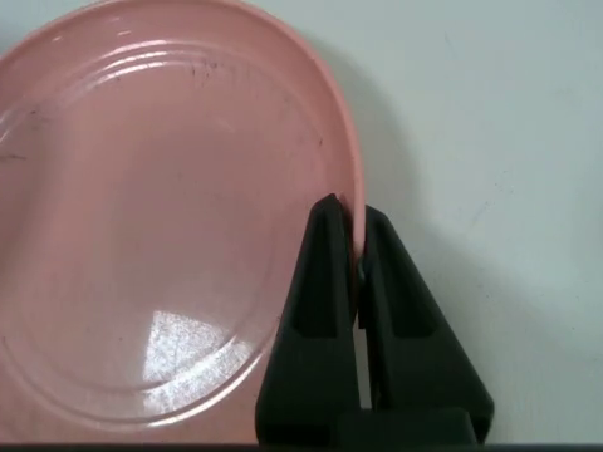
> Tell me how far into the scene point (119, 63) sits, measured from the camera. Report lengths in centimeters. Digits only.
17.4
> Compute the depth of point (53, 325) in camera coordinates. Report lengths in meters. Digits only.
0.157
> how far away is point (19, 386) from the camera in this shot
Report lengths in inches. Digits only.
5.9
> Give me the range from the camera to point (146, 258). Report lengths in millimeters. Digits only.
158
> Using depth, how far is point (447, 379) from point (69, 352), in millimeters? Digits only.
140
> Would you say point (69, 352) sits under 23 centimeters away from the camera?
yes
